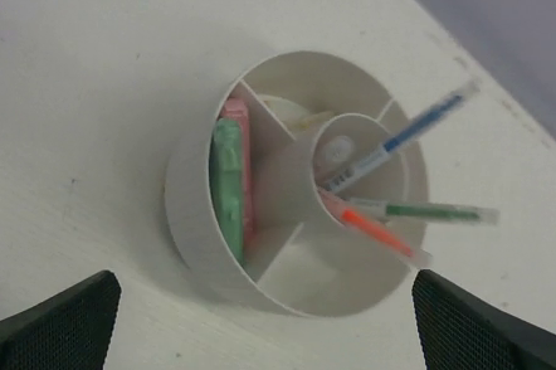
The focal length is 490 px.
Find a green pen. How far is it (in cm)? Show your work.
Position in the image: (227, 136)
Opposite edges: (227, 118), (227, 243)
Apparent size = 243 − 118 = 125 px
Physical size ≈ 6.0 cm
Distance from the camera = focal length × physical size ÷ apparent size = 490 × 6.0 ÷ 125 = 23.5 cm
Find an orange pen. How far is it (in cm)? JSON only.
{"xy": [339, 209], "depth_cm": 24.5}
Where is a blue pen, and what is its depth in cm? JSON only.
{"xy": [423, 121], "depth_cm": 24.3}
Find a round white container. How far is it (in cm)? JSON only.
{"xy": [308, 266], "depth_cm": 33.7}
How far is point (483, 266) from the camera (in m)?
0.463
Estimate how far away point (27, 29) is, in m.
0.286
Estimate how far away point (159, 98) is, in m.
0.322
